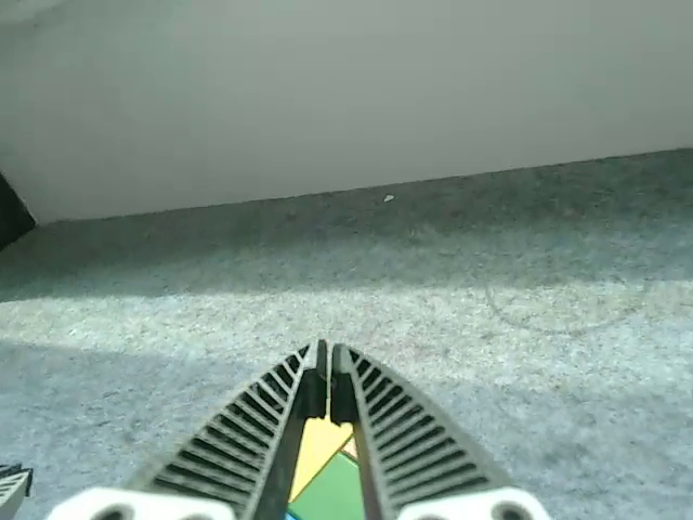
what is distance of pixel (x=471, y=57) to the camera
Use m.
It's 0.396 meters away.
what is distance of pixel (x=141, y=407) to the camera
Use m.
It's 0.313 meters away.
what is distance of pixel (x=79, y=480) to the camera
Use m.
It's 0.276 meters away.
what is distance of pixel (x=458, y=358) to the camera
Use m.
It's 0.273 meters away.
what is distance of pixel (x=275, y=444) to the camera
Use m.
It's 0.089 meters away.
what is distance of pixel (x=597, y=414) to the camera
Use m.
It's 0.222 meters away.
